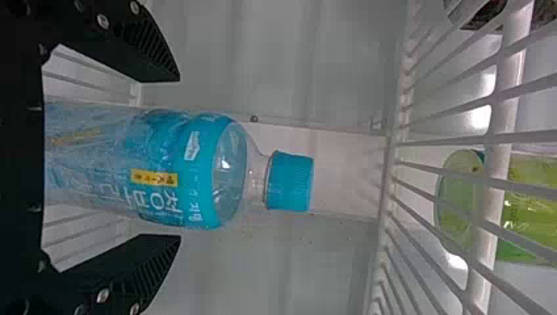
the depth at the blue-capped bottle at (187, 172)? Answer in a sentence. The blue-capped bottle at (187, 172) is at a depth of 12.9 cm.
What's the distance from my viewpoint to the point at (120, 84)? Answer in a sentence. The point at (120, 84) lies at roughly 30.8 cm from the camera.
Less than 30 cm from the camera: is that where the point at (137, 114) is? Yes.
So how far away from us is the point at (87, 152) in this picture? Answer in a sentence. The estimated depth of the point at (87, 152) from the camera is 14.1 cm.
